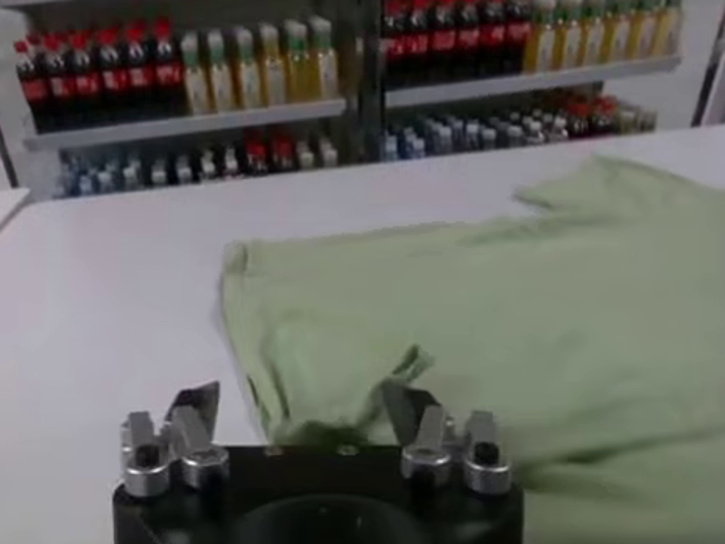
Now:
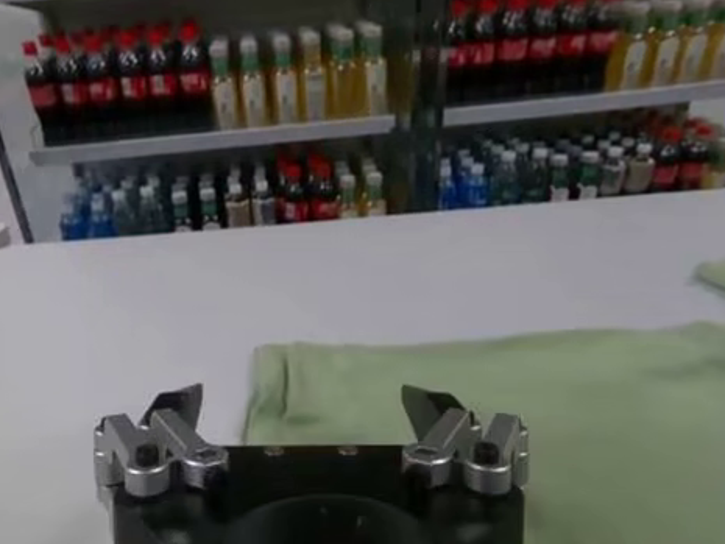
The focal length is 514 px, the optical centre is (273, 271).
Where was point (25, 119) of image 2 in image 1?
[18, 110]
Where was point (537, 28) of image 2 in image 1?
[462, 21]
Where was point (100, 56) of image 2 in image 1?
[84, 53]
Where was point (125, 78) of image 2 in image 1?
[107, 72]
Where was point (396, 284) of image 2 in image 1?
[322, 209]
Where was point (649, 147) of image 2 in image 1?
[564, 121]
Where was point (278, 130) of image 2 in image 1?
[244, 114]
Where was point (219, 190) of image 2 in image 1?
[194, 170]
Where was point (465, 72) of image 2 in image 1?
[403, 60]
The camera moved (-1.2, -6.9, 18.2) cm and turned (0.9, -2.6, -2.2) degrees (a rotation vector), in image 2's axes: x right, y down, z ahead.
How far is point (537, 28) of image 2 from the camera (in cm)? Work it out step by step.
In image 1: (462, 21)
Lens distortion: small
Corrected for the turn = (462, 21) rotated by (-0.9, 2.6, 2.2) degrees = (497, 34)
Parallax in x = 497 - 537 = -40 px
Pixels from centre = 497 - 273 = 224 px
Depth = (focal length · move right - pixels from centre · move ahead) / parallax = (514 · (-1.2) - 224 · 18.2) / (-40) = (-616.8 - 4076.8) / (-40) = -4693.6 / (-40) = 117.3 cm
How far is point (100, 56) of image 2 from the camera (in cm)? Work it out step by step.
In image 1: (84, 53)
Lens distortion: small
Corrected for the turn = (84, 53) rotated by (-0.9, 2.6, 2.2) degrees = (119, 59)
Parallax in x = 119 - 100 = 19 px
Pixels from centre = 119 - 273 = -154 px
Depth = (focal length · move right - pixels from centre · move ahead) / parallax = (514 · (-1.2) - (-154) · 18.2) / 19 = (-616.8 - (-2802.8)) / 19 = 2186 / 19 = 115.1 cm
